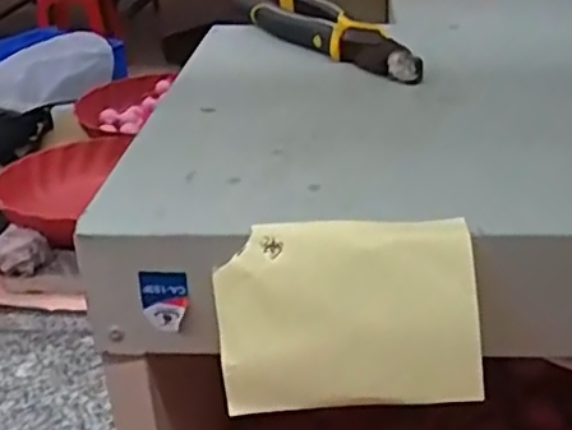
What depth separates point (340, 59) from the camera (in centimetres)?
46.8

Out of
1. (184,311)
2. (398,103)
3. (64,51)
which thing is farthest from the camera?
(64,51)

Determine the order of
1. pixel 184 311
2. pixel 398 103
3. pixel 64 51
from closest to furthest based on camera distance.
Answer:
pixel 184 311 → pixel 398 103 → pixel 64 51

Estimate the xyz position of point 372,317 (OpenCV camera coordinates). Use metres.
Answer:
(0.033, 0.039, 0.284)

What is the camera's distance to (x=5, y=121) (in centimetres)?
105.7

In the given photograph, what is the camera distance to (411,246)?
0.916 ft

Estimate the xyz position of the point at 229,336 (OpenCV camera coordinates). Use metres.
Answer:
(-0.022, 0.047, 0.295)

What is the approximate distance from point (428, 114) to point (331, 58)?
9.1 cm

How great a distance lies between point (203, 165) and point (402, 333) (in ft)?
0.399

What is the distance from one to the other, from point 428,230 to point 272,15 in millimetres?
289

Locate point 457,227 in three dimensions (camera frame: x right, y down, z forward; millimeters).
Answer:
(65, 5, 282)

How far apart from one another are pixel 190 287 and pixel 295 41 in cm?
24.9

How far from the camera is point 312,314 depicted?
287 mm

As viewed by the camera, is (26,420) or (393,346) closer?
(393,346)

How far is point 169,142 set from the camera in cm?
36.2

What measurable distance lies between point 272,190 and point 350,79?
0.487 ft

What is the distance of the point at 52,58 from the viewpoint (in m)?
2.189

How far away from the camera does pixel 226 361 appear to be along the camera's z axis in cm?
29.7

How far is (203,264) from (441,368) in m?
0.101

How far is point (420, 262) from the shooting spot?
0.279 metres

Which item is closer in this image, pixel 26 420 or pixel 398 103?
pixel 398 103

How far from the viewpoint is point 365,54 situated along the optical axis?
1.466 feet

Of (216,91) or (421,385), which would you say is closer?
(421,385)
